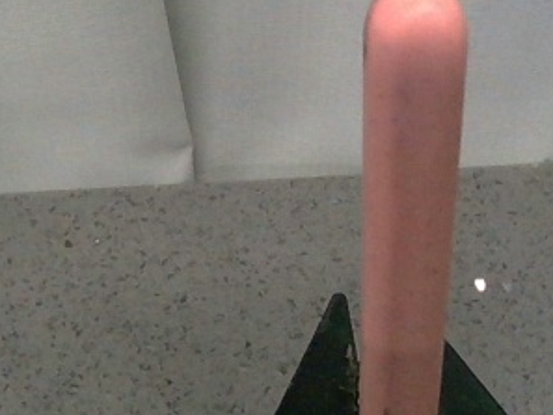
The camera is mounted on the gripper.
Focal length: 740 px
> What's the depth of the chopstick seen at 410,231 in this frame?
6.4 centimetres.
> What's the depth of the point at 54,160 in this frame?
30.1 centimetres.
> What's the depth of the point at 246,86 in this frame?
30.4 centimetres.
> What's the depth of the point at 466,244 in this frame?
30.5 centimetres.
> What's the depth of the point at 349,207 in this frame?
31.5 centimetres.
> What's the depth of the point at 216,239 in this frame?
30.5 centimetres.
